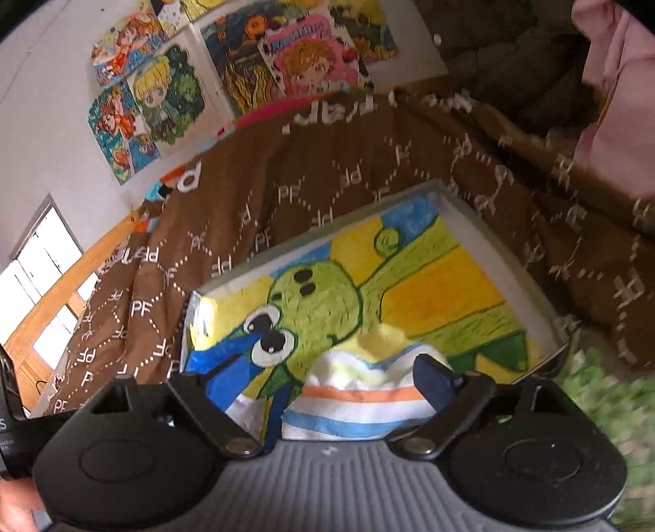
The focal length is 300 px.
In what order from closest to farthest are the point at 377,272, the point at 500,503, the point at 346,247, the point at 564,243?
the point at 500,503 < the point at 564,243 < the point at 377,272 < the point at 346,247

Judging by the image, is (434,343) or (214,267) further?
(214,267)

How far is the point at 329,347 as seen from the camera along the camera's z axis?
29.4cm

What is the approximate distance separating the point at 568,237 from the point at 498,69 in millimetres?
344

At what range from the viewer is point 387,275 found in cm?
32.2

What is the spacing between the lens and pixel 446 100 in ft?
1.352

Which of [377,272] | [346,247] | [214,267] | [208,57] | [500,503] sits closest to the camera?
[500,503]

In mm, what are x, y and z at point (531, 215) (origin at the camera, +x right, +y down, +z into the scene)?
(222, -77, 277)

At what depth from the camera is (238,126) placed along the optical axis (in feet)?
1.736

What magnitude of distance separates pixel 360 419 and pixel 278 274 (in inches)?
9.41

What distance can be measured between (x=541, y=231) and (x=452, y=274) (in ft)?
0.369

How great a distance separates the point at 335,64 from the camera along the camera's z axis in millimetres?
693

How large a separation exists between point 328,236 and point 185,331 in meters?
0.213

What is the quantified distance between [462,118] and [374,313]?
328mm

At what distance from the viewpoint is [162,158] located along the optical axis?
87.1 cm

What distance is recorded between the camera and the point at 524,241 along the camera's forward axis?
272 millimetres

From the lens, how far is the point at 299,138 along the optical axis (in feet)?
1.439

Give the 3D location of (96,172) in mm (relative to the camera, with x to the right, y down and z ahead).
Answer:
(-951, -453, 893)

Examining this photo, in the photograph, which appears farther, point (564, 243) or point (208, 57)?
point (208, 57)

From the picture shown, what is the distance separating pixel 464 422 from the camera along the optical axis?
0.205ft

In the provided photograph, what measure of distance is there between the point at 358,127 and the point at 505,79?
27.4 centimetres

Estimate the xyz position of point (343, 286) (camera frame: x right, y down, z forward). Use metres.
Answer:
(0.013, 0.002, 0.335)

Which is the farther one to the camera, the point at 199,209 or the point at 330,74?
the point at 330,74
